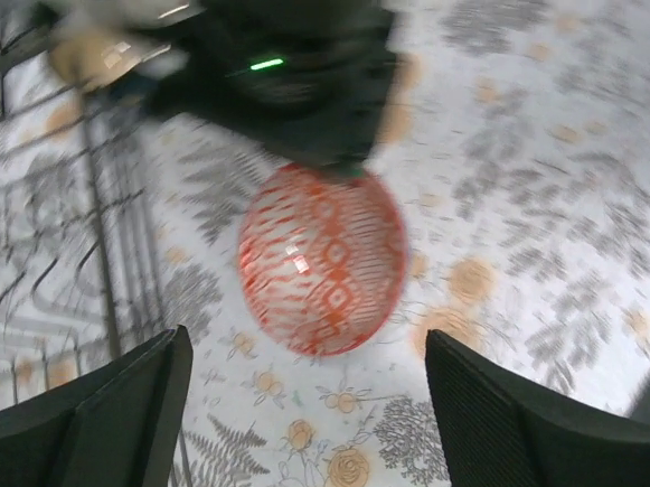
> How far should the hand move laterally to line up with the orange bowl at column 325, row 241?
0.010 m right
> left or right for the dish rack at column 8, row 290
Left
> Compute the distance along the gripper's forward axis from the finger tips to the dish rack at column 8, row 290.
About 0.186 m
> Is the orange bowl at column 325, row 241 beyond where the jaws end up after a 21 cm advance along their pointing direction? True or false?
False
